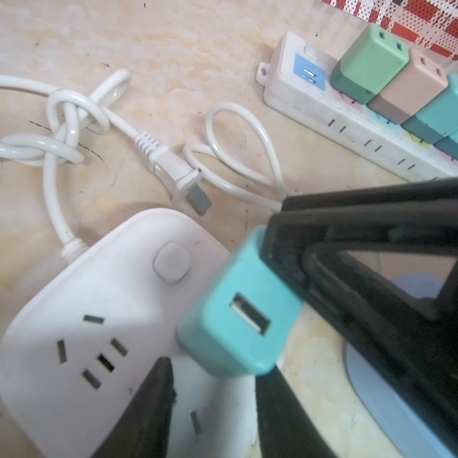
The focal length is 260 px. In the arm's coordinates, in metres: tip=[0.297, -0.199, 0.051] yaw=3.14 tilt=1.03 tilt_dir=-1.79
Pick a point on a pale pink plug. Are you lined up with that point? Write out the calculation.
Pale pink plug: at (413, 91)
Going straight down, the gripper lands at: (212, 371)
Offset right in the image ≈ 0.178 m
Offset up in the image ≈ 0.203 m
Image right, in the arm's axes = (cos(yaw), sin(yaw)) = (cos(3.14), sin(3.14)) = (-1.000, 0.002)
Image up, in the arm's axes = (-sin(yaw), cos(yaw)) = (-0.002, -1.000)
Move = offset right × image right + offset up × image up = 0.178 × (-1.000, 0.002) + 0.203 × (-0.002, -1.000) = (-0.178, -0.203) m
New position = tip + move = (0.297, -0.199) + (-0.178, -0.203) = (0.119, -0.402) m
Distance to move = √((-0.178)² + (-0.203)²) = 0.270 m
Lined up (within 0.02 m)? 0.270 ≥ 0.02, so no
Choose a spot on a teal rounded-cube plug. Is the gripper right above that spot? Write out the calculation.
Teal rounded-cube plug: at (238, 317)
Going straight down, the gripper lands at: (212, 371)
Offset right in the image ≈ -0.003 m
Offset up in the image ≈ 0.012 m
Image right, in the arm's axes = (cos(yaw), sin(yaw)) = (cos(3.14), sin(3.14)) = (-1.000, 0.002)
Image up, in the arm's axes = (-sin(yaw), cos(yaw)) = (-0.002, -1.000)
Move = offset right × image right + offset up × image up = -0.003 × (-1.000, 0.002) + 0.012 × (-0.002, -1.000) = (0.003, -0.012) m
New position = tip + move = (0.297, -0.199) + (0.003, -0.012) = (0.300, -0.211) m
Distance to move = √(0.003² + (-0.012)²) = 0.012 m
Lined up (within 0.02 m)? 0.012 < 0.02, so yes
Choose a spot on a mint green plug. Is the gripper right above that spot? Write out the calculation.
Mint green plug: at (368, 63)
Going straight down, the gripper lands at: (212, 371)
Offset right in the image ≈ 0.129 m
Offset up in the image ≈ 0.213 m
Image right, in the arm's axes = (cos(yaw), sin(yaw)) = (cos(3.14), sin(3.14)) = (-1.000, 0.002)
Image up, in the arm's axes = (-sin(yaw), cos(yaw)) = (-0.002, -1.000)
Move = offset right × image right + offset up × image up = 0.129 × (-1.000, 0.002) + 0.213 × (-0.002, -1.000) = (-0.129, -0.213) m
New position = tip + move = (0.297, -0.199) + (-0.129, -0.213) = (0.168, -0.412) m
Distance to move = √((-0.129)² + (-0.213)²) = 0.249 m
Lined up (within 0.02 m)? 0.249 ≥ 0.02, so no
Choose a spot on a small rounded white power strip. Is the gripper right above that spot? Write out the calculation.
Small rounded white power strip: at (87, 301)
Going straight down, the gripper lands at: (212, 371)
Offset right in the image ≈ -0.048 m
Offset up in the image ≈ 0.023 m
Image right, in the arm's axes = (cos(yaw), sin(yaw)) = (cos(3.14), sin(3.14)) = (-1.000, 0.002)
Image up, in the arm's axes = (-sin(yaw), cos(yaw)) = (-0.002, -1.000)
Move = offset right × image right + offset up × image up = -0.048 × (-1.000, 0.002) + 0.023 × (-0.002, -1.000) = (0.048, -0.023) m
New position = tip + move = (0.297, -0.199) + (0.048, -0.023) = (0.345, -0.222) m
Distance to move = √(0.048² + (-0.023)²) = 0.053 m
Lined up (within 0.02 m)? 0.053 ≥ 0.02, so no
